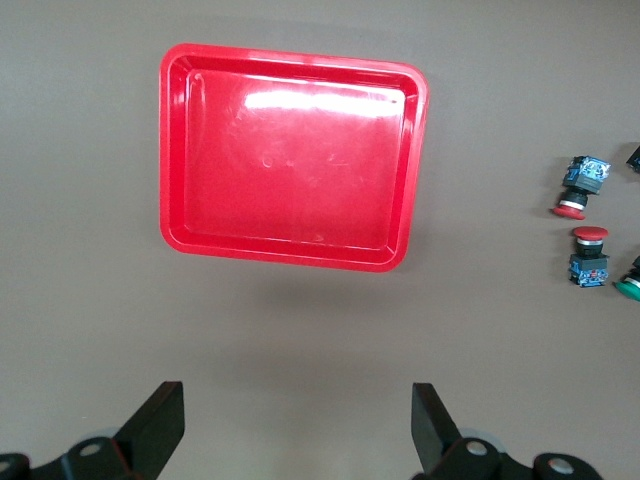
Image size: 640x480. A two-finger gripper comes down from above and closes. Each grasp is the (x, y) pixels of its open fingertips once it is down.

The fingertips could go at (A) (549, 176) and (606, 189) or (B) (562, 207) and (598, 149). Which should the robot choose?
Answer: A

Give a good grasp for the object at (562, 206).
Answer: [[553, 169], [597, 201]]

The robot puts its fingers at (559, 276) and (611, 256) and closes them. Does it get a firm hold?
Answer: Yes

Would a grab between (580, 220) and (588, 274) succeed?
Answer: No

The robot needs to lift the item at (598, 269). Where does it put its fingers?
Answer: [[563, 257], [606, 252]]

